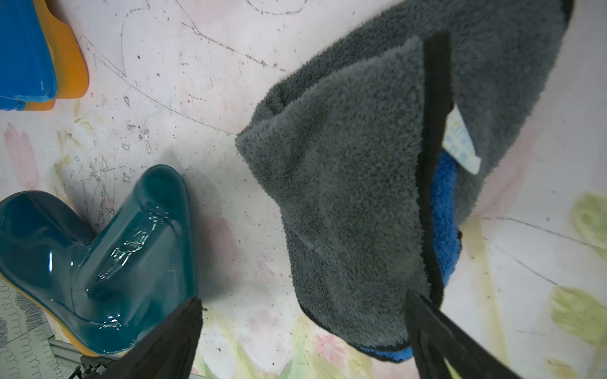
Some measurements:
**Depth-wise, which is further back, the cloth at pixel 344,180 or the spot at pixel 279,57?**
the spot at pixel 279,57

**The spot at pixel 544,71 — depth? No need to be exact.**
4 in

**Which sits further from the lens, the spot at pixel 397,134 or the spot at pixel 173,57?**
the spot at pixel 173,57

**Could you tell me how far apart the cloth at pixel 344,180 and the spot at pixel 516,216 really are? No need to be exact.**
4 in

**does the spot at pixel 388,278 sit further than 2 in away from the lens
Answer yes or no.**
yes

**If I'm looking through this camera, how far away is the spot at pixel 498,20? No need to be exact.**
4 in

